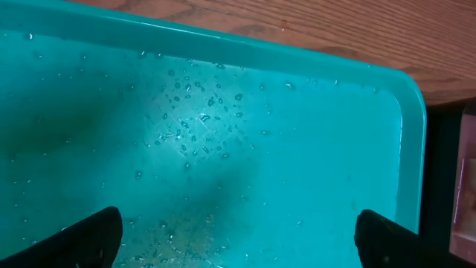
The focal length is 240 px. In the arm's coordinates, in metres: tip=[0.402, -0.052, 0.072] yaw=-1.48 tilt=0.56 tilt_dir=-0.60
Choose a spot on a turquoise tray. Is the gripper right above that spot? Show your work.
Turquoise tray: at (242, 137)
Where the gripper would land: (195, 179)
Gap right in the picture ≈ 0.035 m
Gap up in the picture ≈ 0.030 m
Picture right, in the arm's axes = (cos(yaw), sin(yaw)) = (cos(-1.48), sin(-1.48)) = (0.091, -0.996)
Picture up, in the arm's axes = (-sin(yaw), cos(yaw)) = (0.996, 0.091)
Move = gap right × picture right + gap up × picture up = 0.035 × (0.091, -0.996) + 0.030 × (0.996, 0.091) = (0.033, -0.032) m
Goal = tip + move = (0.402, -0.052) + (0.033, -0.032) = (0.435, -0.084) m
Distance to move = √(0.033² + (-0.032)²) = 0.046 m
Lined up (within 0.02 m)? 0.046 ≥ 0.02, so no
